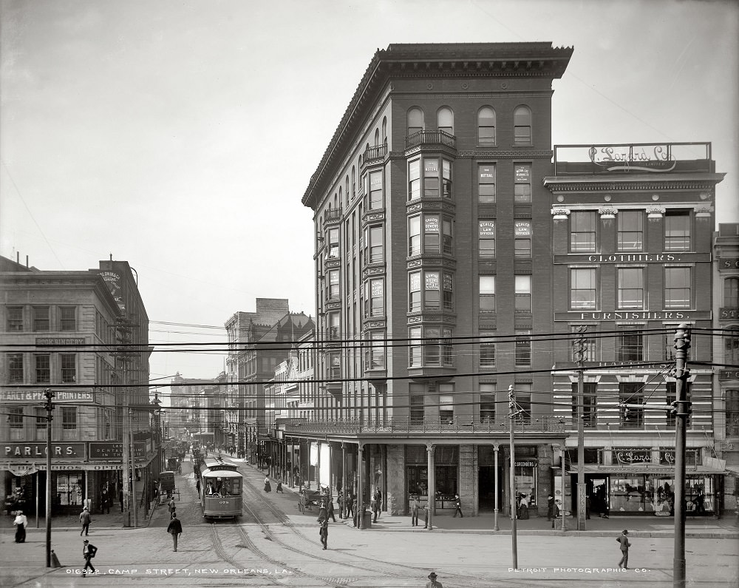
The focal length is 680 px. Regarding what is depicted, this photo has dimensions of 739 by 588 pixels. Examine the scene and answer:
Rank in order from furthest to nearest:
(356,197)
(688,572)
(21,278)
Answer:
(356,197)
(21,278)
(688,572)

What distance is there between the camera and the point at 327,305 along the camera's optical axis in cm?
5441

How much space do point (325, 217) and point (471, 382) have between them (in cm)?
2382

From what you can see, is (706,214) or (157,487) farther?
(157,487)

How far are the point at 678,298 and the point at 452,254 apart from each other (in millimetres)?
12266

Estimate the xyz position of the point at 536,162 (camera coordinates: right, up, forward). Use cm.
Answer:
(950, 746, 3844)

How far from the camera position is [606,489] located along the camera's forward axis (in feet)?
121

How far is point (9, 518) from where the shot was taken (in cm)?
3216

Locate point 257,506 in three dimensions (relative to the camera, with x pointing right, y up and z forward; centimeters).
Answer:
(-716, -1357, 4334)

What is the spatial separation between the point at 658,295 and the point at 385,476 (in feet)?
60.6

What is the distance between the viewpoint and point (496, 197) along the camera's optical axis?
127 ft

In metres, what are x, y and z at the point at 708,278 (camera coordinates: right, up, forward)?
(17.77, 0.81, 35.53)

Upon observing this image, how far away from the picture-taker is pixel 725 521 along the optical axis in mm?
34062

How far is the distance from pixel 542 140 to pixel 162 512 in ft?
102

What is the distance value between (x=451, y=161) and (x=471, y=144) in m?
1.51

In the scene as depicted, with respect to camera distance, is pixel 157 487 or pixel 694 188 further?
pixel 157 487

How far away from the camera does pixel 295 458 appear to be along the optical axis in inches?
2699

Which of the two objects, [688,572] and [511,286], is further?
[511,286]

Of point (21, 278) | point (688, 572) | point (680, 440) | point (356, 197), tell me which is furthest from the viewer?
point (356, 197)

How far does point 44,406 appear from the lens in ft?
97.8

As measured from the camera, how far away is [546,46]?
37.2 metres

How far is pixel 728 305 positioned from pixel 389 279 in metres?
18.3

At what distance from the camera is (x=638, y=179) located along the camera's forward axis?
1443 inches
